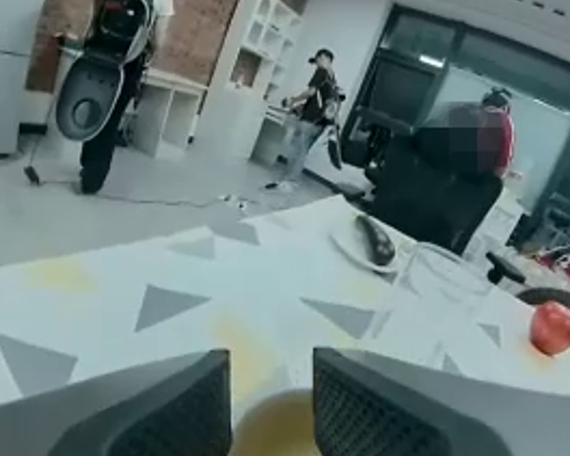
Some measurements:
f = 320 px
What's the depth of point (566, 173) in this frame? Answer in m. 3.11
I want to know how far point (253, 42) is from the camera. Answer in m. 3.26
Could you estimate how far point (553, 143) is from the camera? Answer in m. 3.13
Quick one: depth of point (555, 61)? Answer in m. 2.92
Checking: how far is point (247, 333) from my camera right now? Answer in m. 0.27
